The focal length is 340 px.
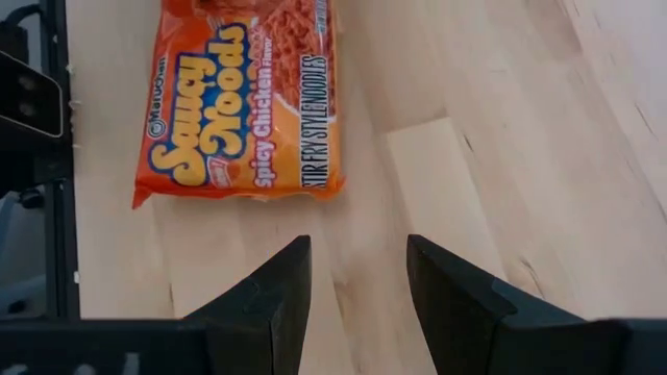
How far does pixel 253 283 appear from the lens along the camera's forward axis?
0.234 ft

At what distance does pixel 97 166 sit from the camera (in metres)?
0.217

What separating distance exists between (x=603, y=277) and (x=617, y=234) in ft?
0.081

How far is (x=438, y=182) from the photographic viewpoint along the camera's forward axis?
0.194m

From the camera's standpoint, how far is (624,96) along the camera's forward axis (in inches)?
7.76

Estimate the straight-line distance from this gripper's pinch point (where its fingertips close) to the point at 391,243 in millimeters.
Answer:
83

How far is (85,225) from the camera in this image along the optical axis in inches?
8.15

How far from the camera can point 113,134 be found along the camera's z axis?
0.222 meters

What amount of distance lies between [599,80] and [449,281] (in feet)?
0.669

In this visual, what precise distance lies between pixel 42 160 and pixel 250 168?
0.504ft

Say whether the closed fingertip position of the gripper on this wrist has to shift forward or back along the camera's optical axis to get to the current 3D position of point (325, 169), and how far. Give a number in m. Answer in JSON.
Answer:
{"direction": "forward", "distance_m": 0.063}

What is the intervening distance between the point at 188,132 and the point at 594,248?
0.728 feet

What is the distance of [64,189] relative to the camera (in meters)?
0.216

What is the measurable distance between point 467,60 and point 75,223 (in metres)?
0.266

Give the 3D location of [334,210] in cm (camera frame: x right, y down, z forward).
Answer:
(0.2, 1.2, 19.5)

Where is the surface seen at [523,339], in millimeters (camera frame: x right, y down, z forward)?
(30, 23, 52)

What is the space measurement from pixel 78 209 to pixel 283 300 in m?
0.207

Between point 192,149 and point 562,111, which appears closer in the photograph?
point 192,149

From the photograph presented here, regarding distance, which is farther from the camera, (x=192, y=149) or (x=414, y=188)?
(x=414, y=188)

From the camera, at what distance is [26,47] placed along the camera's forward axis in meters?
0.218

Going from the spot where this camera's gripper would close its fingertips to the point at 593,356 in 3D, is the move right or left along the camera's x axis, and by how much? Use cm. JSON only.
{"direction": "right", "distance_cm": 2.0}

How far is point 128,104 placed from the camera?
0.226 metres

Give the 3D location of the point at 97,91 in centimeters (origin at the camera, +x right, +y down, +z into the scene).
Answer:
(-16.1, -6.8, 23.1)

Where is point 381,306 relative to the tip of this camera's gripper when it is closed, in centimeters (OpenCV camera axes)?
(1.6, 4.4, 7.1)
